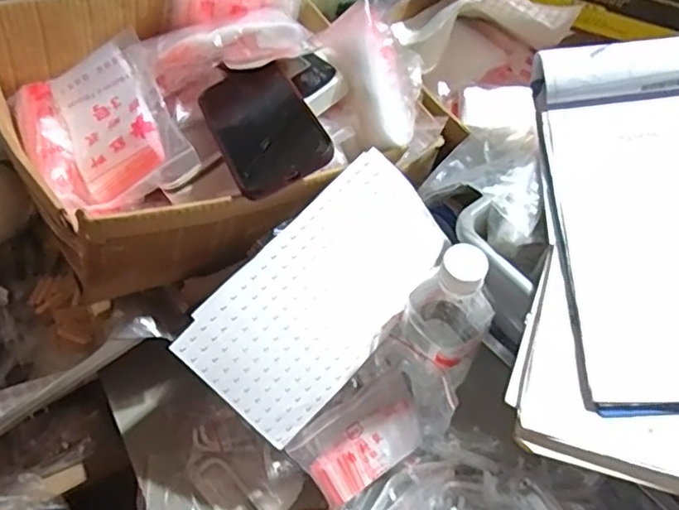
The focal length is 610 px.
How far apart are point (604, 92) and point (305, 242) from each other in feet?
0.964

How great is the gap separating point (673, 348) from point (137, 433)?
1.557 feet

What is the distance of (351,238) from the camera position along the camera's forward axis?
519 mm

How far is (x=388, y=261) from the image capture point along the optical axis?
1.730 ft

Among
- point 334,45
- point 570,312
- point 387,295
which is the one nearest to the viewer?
point 570,312

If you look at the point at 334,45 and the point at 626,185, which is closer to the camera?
the point at 626,185

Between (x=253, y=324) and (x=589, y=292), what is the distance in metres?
0.269

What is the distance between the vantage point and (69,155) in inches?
20.97

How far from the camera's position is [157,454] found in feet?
1.891

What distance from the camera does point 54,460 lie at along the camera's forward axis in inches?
24.70

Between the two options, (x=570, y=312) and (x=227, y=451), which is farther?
(x=227, y=451)

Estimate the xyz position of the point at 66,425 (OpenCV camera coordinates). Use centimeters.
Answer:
(-29.3, 18.4, 65.1)

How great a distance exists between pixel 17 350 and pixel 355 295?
320 millimetres

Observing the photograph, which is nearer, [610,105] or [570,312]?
[570,312]

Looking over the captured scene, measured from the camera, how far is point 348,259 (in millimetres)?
516

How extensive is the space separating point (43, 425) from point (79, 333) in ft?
0.438

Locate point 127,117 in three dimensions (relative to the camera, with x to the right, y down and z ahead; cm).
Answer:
(-18.3, -11.8, 52.2)

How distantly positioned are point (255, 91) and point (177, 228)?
182 mm

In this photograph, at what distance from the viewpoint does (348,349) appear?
19.89 inches

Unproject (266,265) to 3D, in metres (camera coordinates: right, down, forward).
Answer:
(-0.061, 0.009, 0.502)

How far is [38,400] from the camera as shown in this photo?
20.76 inches

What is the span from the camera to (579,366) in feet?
1.482

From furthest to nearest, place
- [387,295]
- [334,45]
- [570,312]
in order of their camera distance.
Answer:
[334,45], [387,295], [570,312]
